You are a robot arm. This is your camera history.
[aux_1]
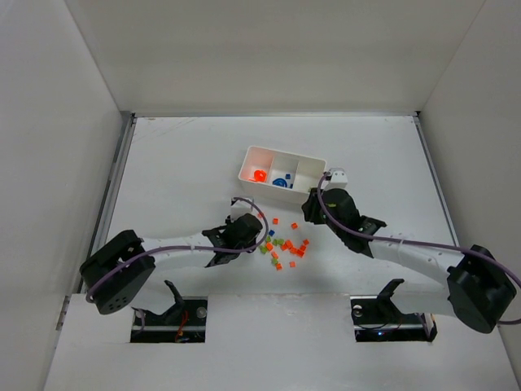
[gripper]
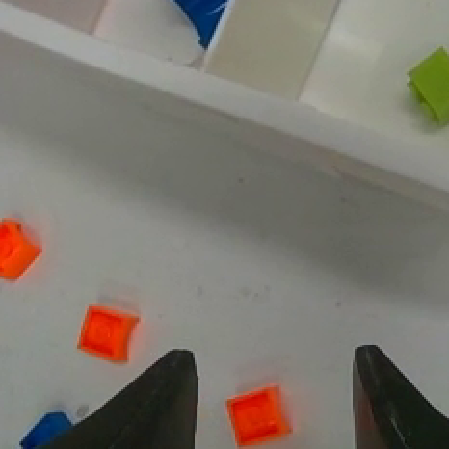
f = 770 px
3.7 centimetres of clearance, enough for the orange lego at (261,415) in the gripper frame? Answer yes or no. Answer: Yes.
